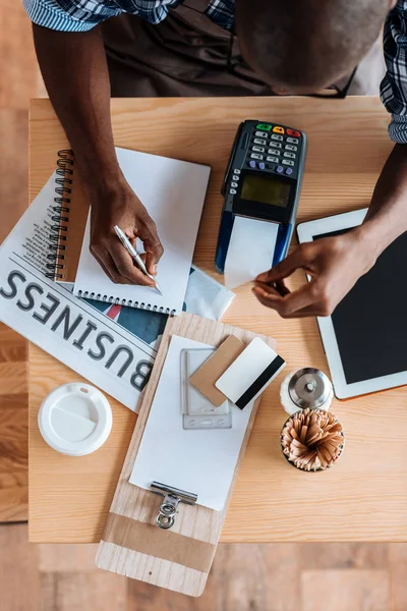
The real-world distance between the wooden clipboard at pixel (140, 504) and point (56, 262) is approximately 0.34m.
From the viewpoint of this photo, the disposable coffee cup is 1.22m away.
From where the picture was taken, the blank notebook page is about 1.25m away.
The actual distance between the white pen at pixel (134, 255) and the blank notebook page at pixel (171, 222) is close to 0.08m.
